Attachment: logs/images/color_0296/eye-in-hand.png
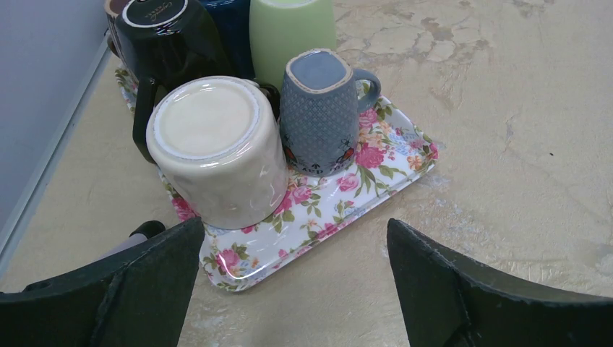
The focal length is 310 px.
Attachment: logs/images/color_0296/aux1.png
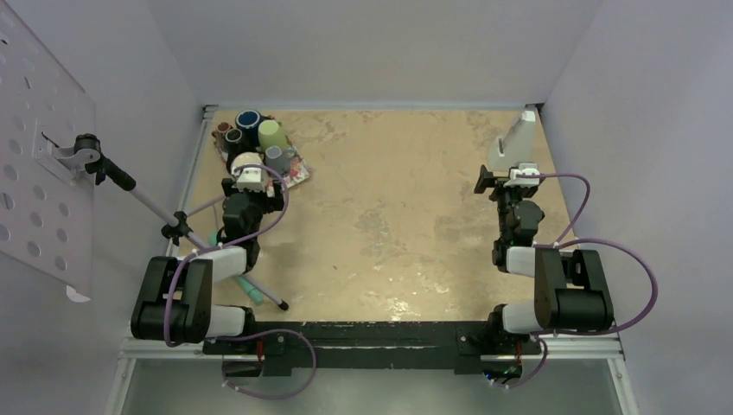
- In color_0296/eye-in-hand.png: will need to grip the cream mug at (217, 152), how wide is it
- 7.4 cm.
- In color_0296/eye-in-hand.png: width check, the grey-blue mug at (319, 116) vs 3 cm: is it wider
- Yes.
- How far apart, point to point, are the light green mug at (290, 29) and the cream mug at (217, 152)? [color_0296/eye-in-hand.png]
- 12.2 cm.
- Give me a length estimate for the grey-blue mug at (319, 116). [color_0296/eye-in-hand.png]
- 9.8 cm.
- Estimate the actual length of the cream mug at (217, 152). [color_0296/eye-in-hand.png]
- 11.3 cm.
